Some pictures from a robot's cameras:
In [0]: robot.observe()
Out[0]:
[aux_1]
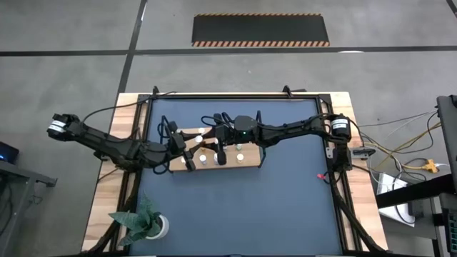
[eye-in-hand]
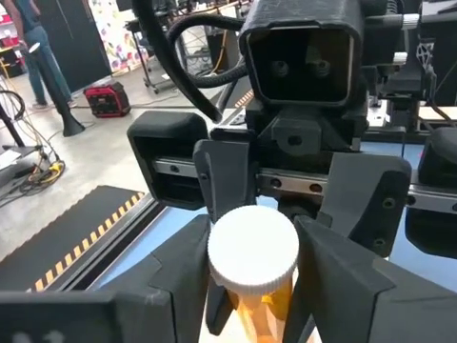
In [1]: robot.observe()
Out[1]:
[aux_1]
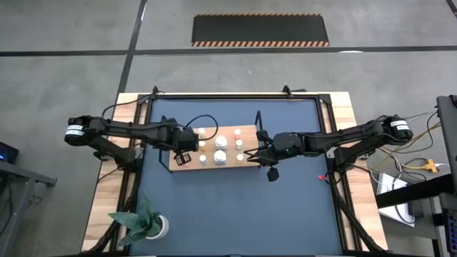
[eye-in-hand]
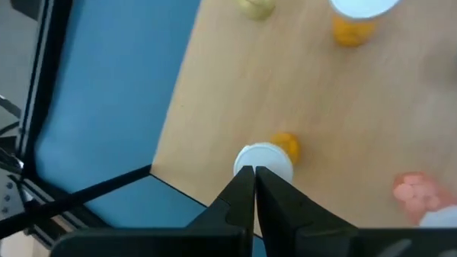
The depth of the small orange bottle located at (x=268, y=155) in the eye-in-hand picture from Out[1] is 0.11 meters.
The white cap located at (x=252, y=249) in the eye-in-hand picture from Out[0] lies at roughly 0.08 meters from the camera.
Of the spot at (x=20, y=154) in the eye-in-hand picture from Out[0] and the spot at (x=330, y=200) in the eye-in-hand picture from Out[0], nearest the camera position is the spot at (x=330, y=200) in the eye-in-hand picture from Out[0].
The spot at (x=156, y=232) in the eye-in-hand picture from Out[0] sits 0.51 meters from the camera.
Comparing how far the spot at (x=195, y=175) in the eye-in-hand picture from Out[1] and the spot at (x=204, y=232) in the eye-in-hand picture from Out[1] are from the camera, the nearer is the spot at (x=204, y=232) in the eye-in-hand picture from Out[1].
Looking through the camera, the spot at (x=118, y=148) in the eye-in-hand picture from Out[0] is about 2.97 meters away.
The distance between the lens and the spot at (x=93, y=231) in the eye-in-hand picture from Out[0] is 1.90 meters.
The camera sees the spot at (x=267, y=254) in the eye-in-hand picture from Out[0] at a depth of 0.08 meters.
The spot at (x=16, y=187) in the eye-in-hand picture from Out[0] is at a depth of 2.65 meters.
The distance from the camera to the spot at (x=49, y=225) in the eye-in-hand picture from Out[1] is 0.32 meters.
